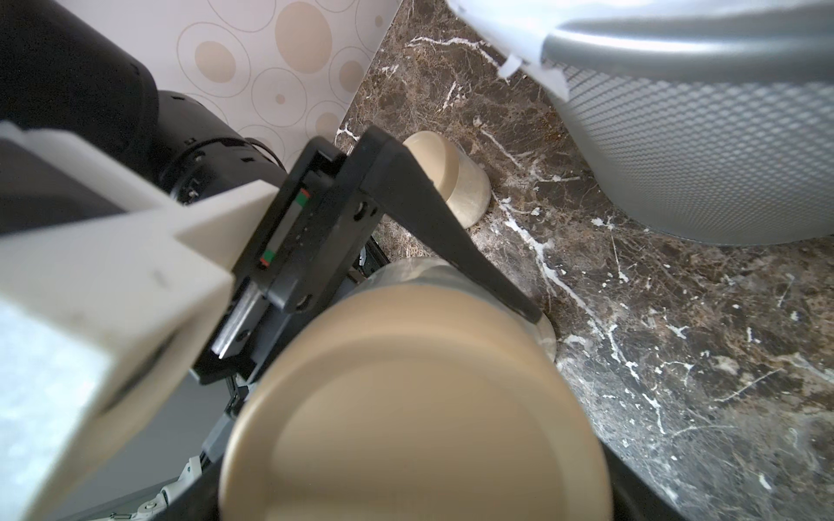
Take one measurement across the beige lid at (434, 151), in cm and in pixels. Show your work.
Actual size ≈ 6.6 cm
Edges: (419, 131), (456, 182)
Apparent size = √((456 - 419)² + (182 - 131)²) = 63 px
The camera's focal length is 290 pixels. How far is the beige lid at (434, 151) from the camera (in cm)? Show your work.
Depth = focal length · actual size / apparent size = 290 · 6.6 / 63 = 30.4 cm
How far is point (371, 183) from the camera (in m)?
0.100
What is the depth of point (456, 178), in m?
0.301
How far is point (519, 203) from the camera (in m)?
0.352
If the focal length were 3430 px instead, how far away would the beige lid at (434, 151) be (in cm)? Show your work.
Depth = focal length · actual size / apparent size = 3430 · 6.6 / 63 = 359.3 cm
